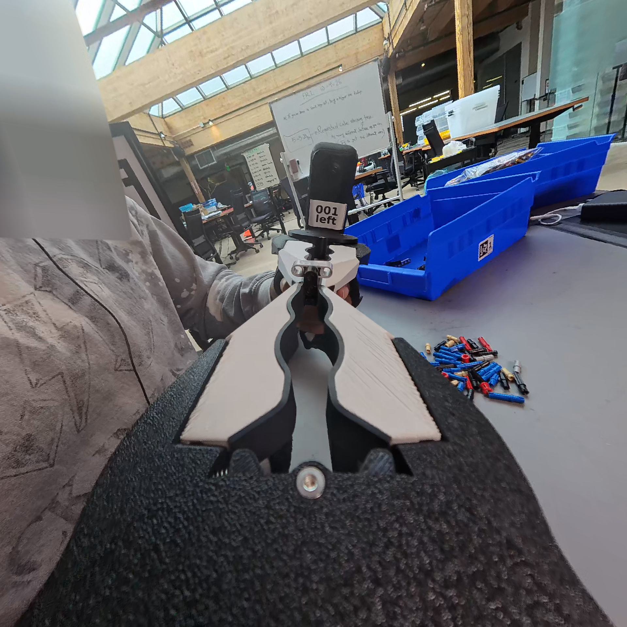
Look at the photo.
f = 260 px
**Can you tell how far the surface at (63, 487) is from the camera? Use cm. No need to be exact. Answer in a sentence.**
In camera coordinates, the surface at (63, 487) has a depth of 18 centimeters.

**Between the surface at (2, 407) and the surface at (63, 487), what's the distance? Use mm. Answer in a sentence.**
The actual distance between the surface at (2, 407) and the surface at (63, 487) is close to 68 millimeters.

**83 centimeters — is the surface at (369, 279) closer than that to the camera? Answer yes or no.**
yes

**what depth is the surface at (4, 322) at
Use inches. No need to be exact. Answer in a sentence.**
From the lens, the surface at (4, 322) is about 7 inches away.

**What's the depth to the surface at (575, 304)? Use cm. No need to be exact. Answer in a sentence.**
The range from the camera to the surface at (575, 304) is 29 centimeters.

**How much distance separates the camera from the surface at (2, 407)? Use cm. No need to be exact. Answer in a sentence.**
From where the picture was taken, the surface at (2, 407) is about 17 centimeters away.

